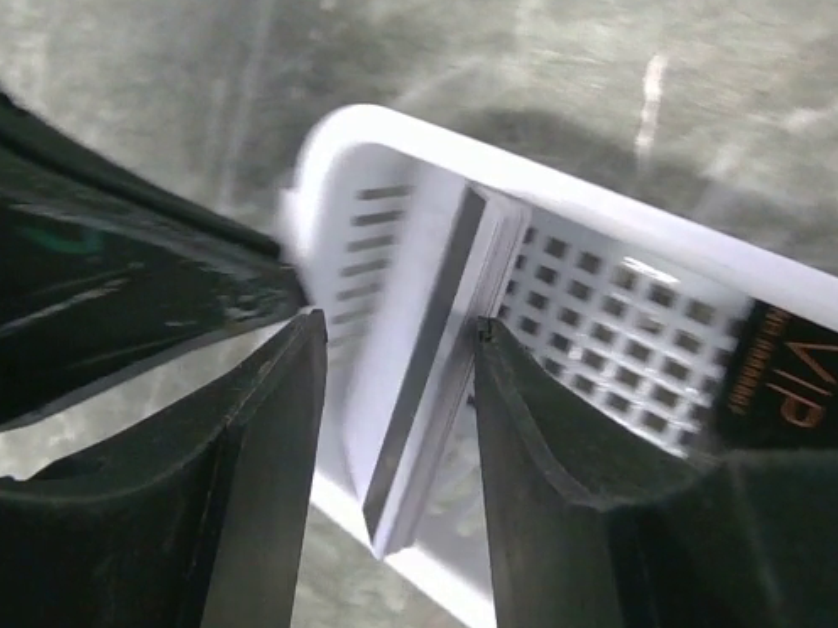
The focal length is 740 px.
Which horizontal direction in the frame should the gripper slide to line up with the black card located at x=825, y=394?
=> right
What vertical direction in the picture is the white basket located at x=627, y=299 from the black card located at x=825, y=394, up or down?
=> up
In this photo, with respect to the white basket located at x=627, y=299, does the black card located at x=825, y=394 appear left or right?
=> right
